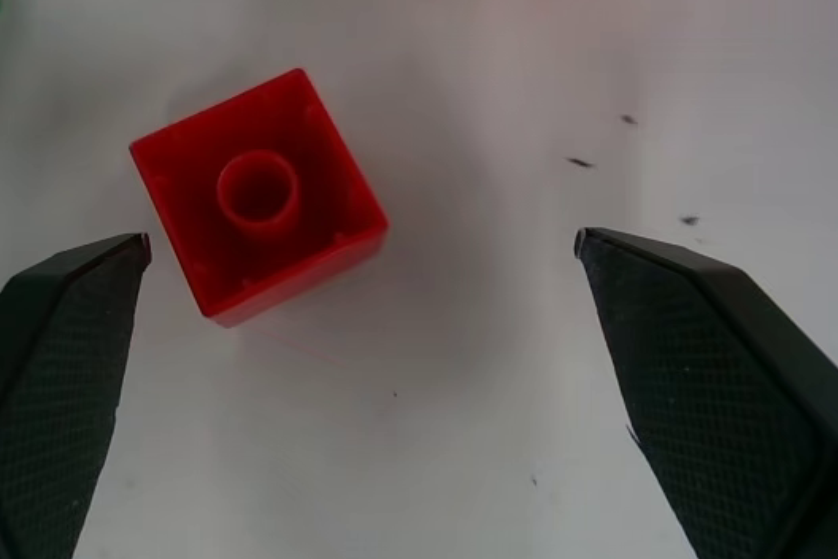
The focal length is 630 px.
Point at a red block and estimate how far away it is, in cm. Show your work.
Location: (262, 199)
Edge pixels: (170, 241), (347, 152)
Size in the image = sqrt((347 - 170)**2 + (241 - 152)**2) = 198 px
Real size ~ 3.2 cm
Distance from the camera = focal length * real size / size in the image = 630 * 3.2 / 198 = 10.2 cm
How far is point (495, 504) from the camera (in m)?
0.114
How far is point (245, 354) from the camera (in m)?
0.117
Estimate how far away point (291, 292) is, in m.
0.112
